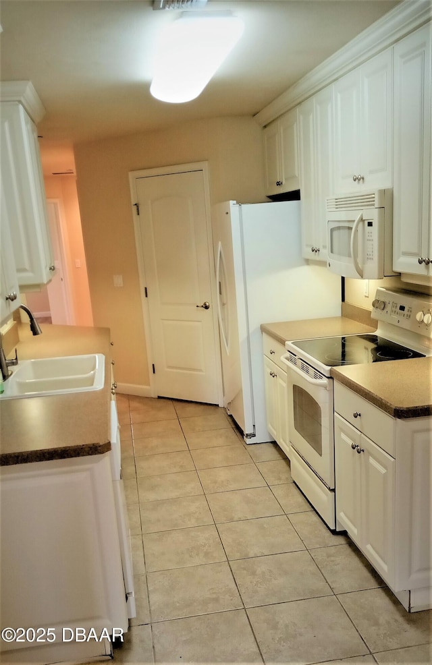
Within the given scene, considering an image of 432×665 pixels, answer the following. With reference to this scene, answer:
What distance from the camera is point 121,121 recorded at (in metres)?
3.75

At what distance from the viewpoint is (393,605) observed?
6.81ft

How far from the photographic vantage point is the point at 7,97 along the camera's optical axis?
2637 millimetres

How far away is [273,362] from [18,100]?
210 centimetres

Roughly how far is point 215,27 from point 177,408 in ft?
10.3

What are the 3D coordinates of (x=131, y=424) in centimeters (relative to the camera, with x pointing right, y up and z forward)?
(-69, -75, 419)

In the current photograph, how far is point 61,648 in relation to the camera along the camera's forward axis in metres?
1.89

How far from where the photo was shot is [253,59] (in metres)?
2.55

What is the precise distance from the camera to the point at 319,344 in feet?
9.36

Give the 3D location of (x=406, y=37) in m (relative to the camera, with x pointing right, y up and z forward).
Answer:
(0.78, 1.21, 2.10)

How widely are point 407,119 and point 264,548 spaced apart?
2.05 m

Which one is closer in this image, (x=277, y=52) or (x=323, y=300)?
(x=277, y=52)

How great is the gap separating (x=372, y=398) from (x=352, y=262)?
0.85m

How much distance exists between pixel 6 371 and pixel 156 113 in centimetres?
211

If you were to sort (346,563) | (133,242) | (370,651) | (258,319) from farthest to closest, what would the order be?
(133,242) → (258,319) → (346,563) → (370,651)

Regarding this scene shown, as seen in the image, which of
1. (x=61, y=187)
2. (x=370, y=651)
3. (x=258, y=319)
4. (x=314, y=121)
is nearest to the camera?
(x=370, y=651)

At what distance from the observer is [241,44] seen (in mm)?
2328

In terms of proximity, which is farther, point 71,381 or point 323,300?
point 323,300

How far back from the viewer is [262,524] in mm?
2693

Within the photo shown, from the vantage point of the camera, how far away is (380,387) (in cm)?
204

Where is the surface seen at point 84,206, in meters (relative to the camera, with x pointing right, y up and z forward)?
(-1.22, 1.17, 4.79)

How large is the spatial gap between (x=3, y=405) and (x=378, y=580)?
1794mm
